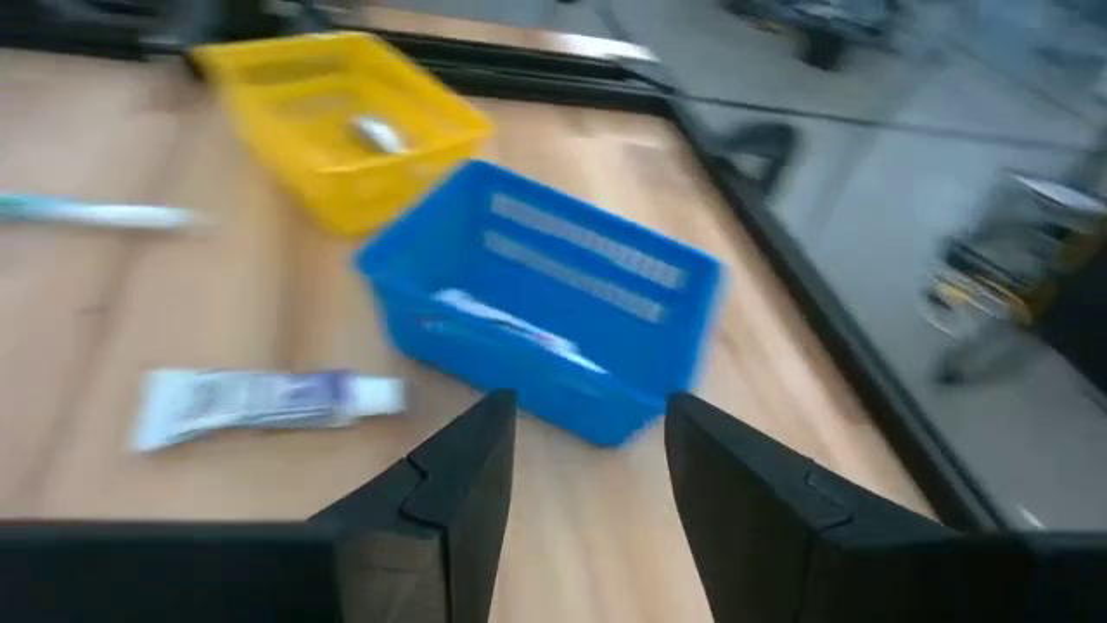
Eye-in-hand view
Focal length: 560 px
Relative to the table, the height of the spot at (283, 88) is 3 cm.
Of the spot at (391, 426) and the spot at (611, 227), the spot at (391, 426) is lower.
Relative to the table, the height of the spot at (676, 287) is 3 cm.
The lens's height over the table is 22 cm.
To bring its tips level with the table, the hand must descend 14 cm.
